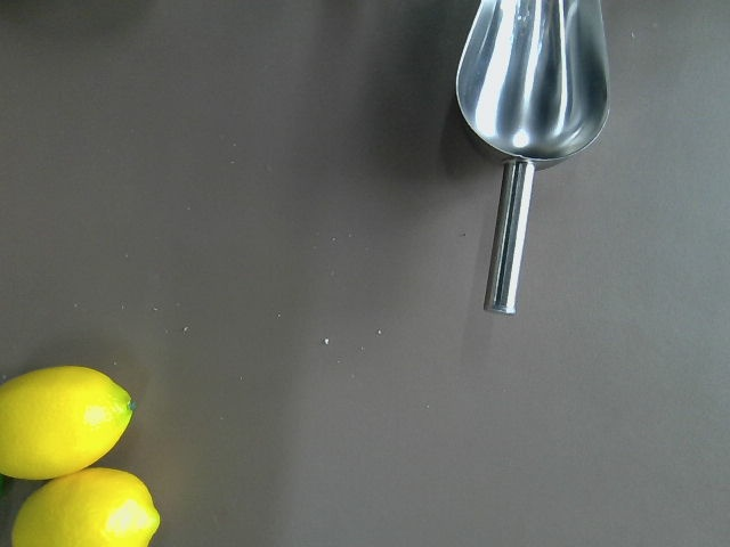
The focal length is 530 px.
I want to know how far point column 202, row 347 is from the camera. I need it in millimeters. Answer in JSON.
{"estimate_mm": 366}
What's the distance to point column 74, row 426 from the camera position? I need it in millimeters. Answer in JSON.
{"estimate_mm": 314}
Looking at this photo, what's the depth of point column 505, row 248? I need it in millimeters. Answer in JSON.
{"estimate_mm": 317}
What distance separates point column 202, row 347 from point column 118, row 467? I need it in millimeters. Answer in JSON.
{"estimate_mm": 102}
From the viewpoint of this shot, is point column 118, row 467 under 800 mm away? Answer in JSON.
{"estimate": true}
What is the distance between the camera and point column 148, row 479? I need it in millimeters. Answer in JSON.
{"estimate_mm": 364}
